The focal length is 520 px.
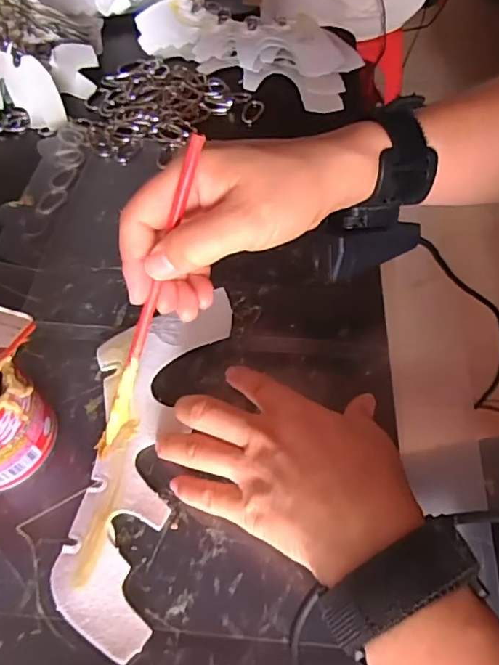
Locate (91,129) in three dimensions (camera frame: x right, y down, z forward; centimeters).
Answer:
(-14.7, -19.2, 49.2)

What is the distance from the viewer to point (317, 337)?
36.0 centimetres

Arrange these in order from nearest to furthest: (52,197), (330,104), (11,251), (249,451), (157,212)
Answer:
(157,212), (249,451), (11,251), (52,197), (330,104)

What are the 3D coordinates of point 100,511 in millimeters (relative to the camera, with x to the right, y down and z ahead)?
(-81, 98, 302)

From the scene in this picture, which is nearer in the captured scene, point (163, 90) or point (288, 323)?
point (288, 323)

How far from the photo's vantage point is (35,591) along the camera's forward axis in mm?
289

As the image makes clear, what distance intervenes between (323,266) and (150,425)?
145 mm

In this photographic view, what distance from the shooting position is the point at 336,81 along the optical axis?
1.664 ft

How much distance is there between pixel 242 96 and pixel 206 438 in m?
0.371

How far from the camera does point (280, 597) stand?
28.0 centimetres

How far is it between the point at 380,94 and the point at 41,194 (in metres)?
1.313

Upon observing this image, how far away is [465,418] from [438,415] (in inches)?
2.06

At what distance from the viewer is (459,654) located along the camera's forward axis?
0.184 metres

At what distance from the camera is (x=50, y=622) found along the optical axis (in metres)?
0.281

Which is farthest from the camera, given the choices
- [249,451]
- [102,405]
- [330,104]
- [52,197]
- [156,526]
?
[330,104]

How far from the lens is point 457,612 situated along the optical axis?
0.192 m

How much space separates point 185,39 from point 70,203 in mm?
249

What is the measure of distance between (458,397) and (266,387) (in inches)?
33.79

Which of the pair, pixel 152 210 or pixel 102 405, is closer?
pixel 152 210

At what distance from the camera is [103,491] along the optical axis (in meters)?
0.310

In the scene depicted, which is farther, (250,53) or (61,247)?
(250,53)

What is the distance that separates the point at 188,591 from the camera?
28.5 cm

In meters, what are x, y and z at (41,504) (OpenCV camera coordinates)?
(-0.118, 0.098, 0.316)
